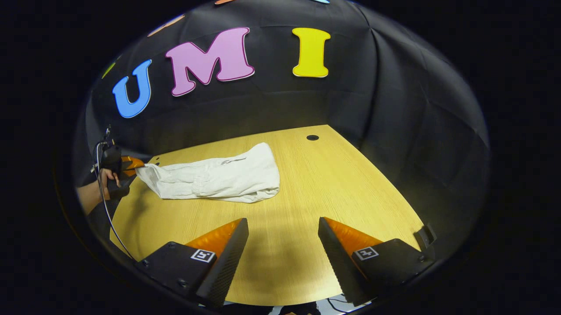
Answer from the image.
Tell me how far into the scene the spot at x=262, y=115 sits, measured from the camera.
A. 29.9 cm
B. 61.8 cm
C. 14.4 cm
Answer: B
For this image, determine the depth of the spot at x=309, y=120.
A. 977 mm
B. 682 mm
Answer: B
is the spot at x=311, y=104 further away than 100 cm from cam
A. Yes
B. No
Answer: B
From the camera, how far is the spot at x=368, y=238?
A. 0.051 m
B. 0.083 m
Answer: B
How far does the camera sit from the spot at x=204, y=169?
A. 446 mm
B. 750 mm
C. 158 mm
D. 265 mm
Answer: A
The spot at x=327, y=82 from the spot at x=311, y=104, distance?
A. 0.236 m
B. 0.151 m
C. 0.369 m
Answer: B
